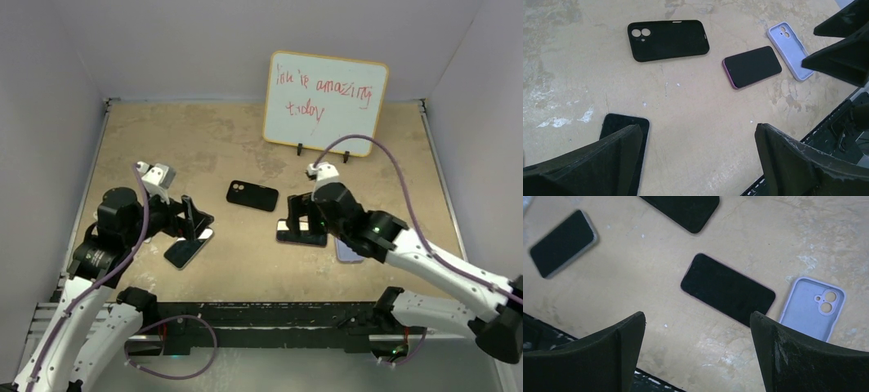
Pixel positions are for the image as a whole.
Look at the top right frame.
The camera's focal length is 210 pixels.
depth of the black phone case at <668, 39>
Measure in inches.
I'd estimate 15.7 in.
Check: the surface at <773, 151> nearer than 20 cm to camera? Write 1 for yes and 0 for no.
1
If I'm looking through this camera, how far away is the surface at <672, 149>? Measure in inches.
The depth is 13.8 in.
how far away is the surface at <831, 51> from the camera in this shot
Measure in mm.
Depth: 237 mm.
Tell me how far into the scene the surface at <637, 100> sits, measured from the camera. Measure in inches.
Roughly 13.9 in from the viewpoint.
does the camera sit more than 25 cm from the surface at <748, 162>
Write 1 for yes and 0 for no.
1
